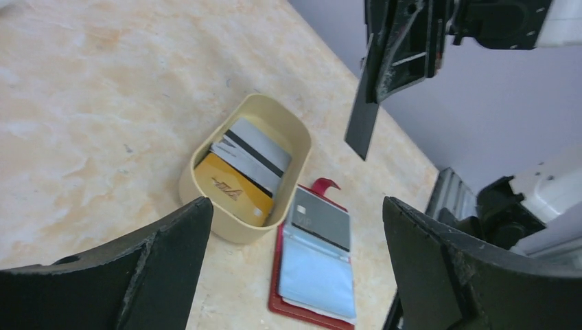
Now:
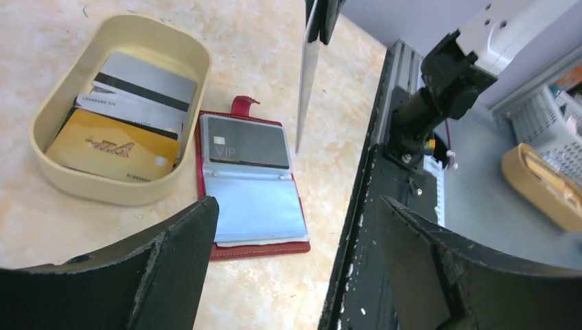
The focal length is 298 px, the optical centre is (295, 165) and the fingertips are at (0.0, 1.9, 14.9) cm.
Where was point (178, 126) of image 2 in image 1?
[273, 187]
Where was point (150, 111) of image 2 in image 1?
[257, 170]
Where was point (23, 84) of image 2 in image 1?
[179, 123]
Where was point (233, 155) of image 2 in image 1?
[309, 225]
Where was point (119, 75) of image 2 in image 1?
[241, 135]
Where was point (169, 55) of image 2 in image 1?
[277, 129]
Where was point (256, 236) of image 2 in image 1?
[314, 303]
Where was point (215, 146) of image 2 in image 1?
[297, 213]
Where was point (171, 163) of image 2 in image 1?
[264, 216]
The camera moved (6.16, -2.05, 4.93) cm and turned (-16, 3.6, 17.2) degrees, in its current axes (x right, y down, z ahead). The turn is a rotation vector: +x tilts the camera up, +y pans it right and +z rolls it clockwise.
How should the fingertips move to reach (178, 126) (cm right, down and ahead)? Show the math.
In image 1: (273, 187)
Lens distortion: small
Corrected for the turn = (273, 187) rotated by (16, -3.6, -17.2) degrees = (249, 113)
Parallax in x = 249 - 178 = 71 px
Pixels from centre = 249 - 295 = -46 px
Depth = (focal length * move right - pixels from centre * move ahead) / parallax = (298 * 6.16 - (-46) * 4.93) / 71 = (1835.68 - (-226.78)) / 71 = 2062.46 / 71 = 29.0 cm
Right of the camera = (x - centre x) * depth / focal length = (178 - 295) * 29.0 / 298 = -11.4 cm
Down from the camera = (y - centre y) * depth / focal length = (126 - 165) * 29.0 / 298 = -3.8 cm
Offset = (right, down, depth) - fingertips = (-11.4, -3.8, 29.0) - (0.0, 1.9, 14.9) = (-11.4, -5.7, 14.1) cm
Is that point where the fingertips would close? no
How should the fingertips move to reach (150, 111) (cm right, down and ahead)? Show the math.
In image 1: (257, 170)
Lens distortion: small
Corrected for the turn = (257, 170) rotated by (16, -3.6, -17.2) degrees = (227, 100)
Parallax in x = 227 - 150 = 77 px
Pixels from centre = 227 - 295 = -68 px
Depth = (focal length * move right - pixels from centre * move ahead) / parallax = (298 * 6.16 - (-68) * 4.93) / 77 = (1835.68 - (-335.24)) / 77 = 2170.92 / 77 = 28.2 cm
Right of the camera = (x - centre x) * depth / focal length = (150 - 295) * 28.2 / 298 = -13.7 cm
Down from the camera = (y - centre y) * depth / focal length = (111 - 165) * 28.2 / 298 = -5.1 cm
Offset = (right, down, depth) - fingertips = (-13.7, -5.1, 28.2) - (0.0, 1.9, 14.9) = (-13.7, -7.0, 13.3) cm
Is that point where the fingertips would close? no
